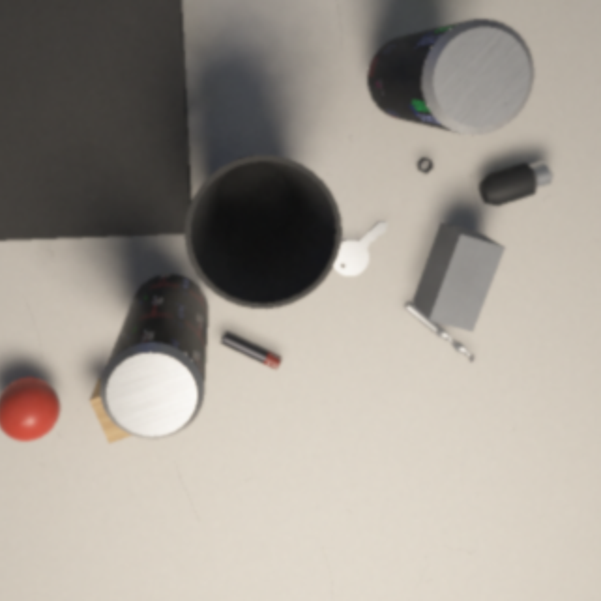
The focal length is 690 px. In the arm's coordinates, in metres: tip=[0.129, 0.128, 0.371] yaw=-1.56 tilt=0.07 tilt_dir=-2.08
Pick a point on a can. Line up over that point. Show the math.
Can: pixel (158, 360)
Spot straight below the gripper: (231, 180)
Gap right in the picture ≈ -0.041 m
Gap up in the picture ≈ -0.071 m
Picture right, in the arm's axes = (cos(yaw), sin(yaw)) = (cos(-1.56), sin(-1.56)) = (0.011, -1.000)
Picture up, in the arm's axes = (-sin(yaw), cos(yaw)) = (1.000, 0.011)
Move = gap right × picture right + gap up × picture up = -0.041 × (0.011, -1.000) + (-0.071) × (1.000, 0.011) = (-0.071, 0.040) m
Goal = tip + move = (0.129, 0.128) + (-0.071, 0.040) = (0.058, 0.168) m
Length of the move = √((-0.071)² + 0.040²) = 0.081 m
Lined up already (within 0.02 m)? 0.081 ≥ 0.02, so no
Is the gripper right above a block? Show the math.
Block: pixel (457, 276)
Spot straight below the gripper: (231, 180)
Gap right in the picture ≈ 0.141 m
Gap up in the picture ≈ -0.060 m
Picture right, in the arm's axes = (cos(yaw), sin(yaw)) = (cos(-1.56), sin(-1.56)) = (0.011, -1.000)
Picture up, in the arm's axes = (-sin(yaw), cos(yaw)) = (1.000, 0.011)
Move = gap right × picture right + gap up × picture up = 0.141 × (0.011, -1.000) + (-0.060) × (1.000, 0.011) = (-0.058, -0.142) m
Goal = tip + move = (0.129, 0.128) + (-0.058, -0.142) = (0.071, -0.014) m
Length of the move = √((-0.058)² + (-0.142)²) = 0.153 m
Lined up (within 0.02 m)? 0.153 ≥ 0.02, so no
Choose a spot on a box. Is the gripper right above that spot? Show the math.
Box: pixel (75, 66)
Spot straight below the gripper: (231, 180)
Gap right in the picture ≈ -0.091 m
Gap up in the picture ≈ 0.074 m
Picture right, in the arm's axes = (cos(yaw), sin(yaw)) = (cos(-1.56), sin(-1.56)) = (0.011, -1.000)
Picture up, in the arm's axes = (-sin(yaw), cos(yaw)) = (1.000, 0.011)
Move = gap right × picture right + gap up × picture up = -0.091 × (0.011, -1.000) + 0.074 × (1.000, 0.011) = (0.073, 0.092) m
Goal = tip + move = (0.129, 0.128) + (0.073, 0.092) = (0.202, 0.220) m
Length of the move = √(0.073² + 0.092²) = 0.117 m
Lined up (within 0.02 m)? 0.117 ≥ 0.02, so no
